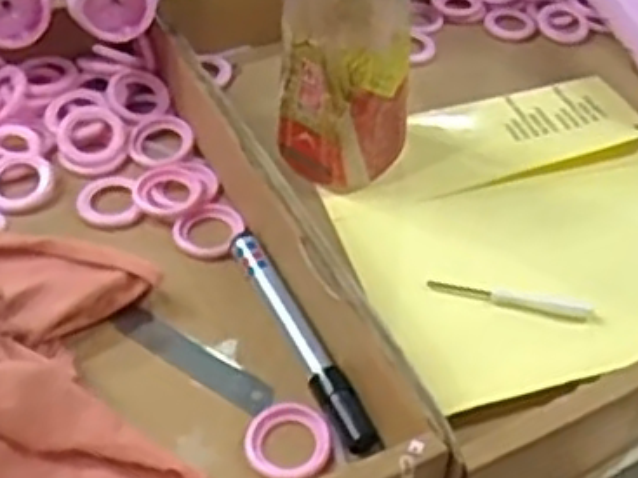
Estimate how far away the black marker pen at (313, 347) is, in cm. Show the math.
Opposite edges: (241, 232), (370, 454)
True size across the view: about 12.4 cm
Size in the image = sqrt((370 - 241)^2 + (454 - 232)^2) = 257 px
Focal length: about 1010 px
Depth = focal length * true size / size in the image = 1010 * 12.4 / 257 = 48.7 cm
